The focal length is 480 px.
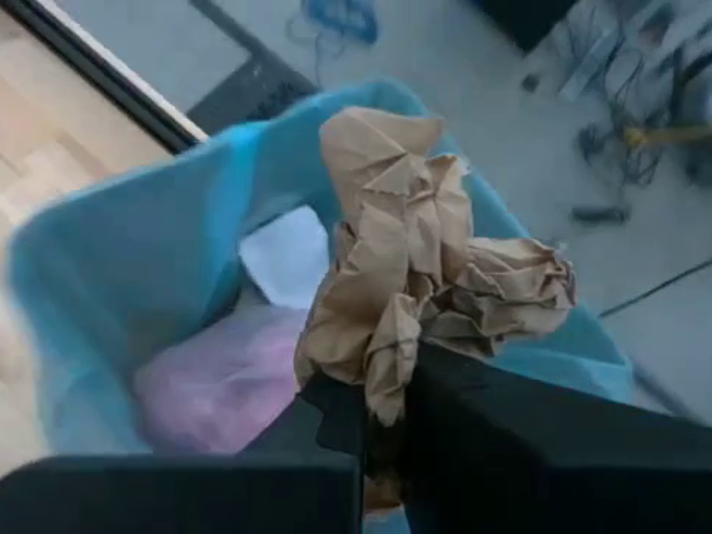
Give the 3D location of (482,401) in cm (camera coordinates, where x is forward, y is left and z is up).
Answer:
(6.3, -1.6, -1.7)

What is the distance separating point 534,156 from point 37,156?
1.95 metres

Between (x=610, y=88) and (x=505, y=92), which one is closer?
(x=505, y=92)

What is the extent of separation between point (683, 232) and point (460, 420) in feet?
8.72

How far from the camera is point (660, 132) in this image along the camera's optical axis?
2.44 meters

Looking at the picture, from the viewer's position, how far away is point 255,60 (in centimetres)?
79.6

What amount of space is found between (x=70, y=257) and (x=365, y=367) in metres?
0.19

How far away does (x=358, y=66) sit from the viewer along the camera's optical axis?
1.80 meters

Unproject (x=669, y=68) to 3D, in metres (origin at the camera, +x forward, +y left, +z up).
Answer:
(2.620, -1.629, 1.033)

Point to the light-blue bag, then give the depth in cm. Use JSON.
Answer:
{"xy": [125, 254], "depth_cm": 23.6}

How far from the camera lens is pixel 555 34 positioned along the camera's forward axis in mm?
2353

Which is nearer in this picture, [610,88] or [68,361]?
[68,361]

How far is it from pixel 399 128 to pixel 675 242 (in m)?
2.54

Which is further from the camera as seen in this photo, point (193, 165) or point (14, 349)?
point (14, 349)

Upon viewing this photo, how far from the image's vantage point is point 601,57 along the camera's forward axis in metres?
2.38

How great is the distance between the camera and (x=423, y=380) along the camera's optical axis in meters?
0.08

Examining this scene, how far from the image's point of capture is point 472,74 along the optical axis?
206.9cm

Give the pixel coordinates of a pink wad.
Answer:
(214, 387)

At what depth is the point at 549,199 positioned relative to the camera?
1.96 meters

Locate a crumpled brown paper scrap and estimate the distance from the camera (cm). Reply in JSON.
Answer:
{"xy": [414, 260], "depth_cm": 9.5}
